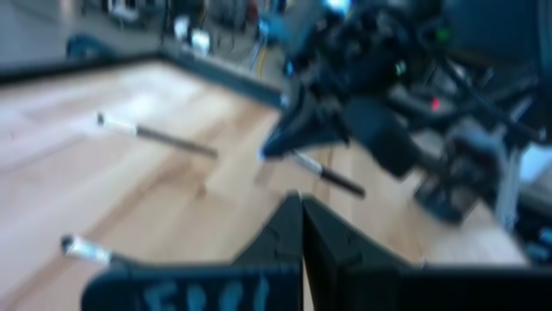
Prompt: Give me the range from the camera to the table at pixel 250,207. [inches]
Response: 11.8 inches

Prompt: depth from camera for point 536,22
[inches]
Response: 6.0 inches

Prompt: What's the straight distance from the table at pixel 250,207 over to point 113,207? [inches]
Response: 5.0 inches

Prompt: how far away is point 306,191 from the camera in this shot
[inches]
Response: 14.2 inches

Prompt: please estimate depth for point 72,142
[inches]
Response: 11.4 inches

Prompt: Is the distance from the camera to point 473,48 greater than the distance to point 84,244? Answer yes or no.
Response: no

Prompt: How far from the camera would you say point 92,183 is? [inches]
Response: 10.0 inches

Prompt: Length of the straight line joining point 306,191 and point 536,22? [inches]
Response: 10.3 inches

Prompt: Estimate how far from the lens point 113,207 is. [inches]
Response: 9.4 inches

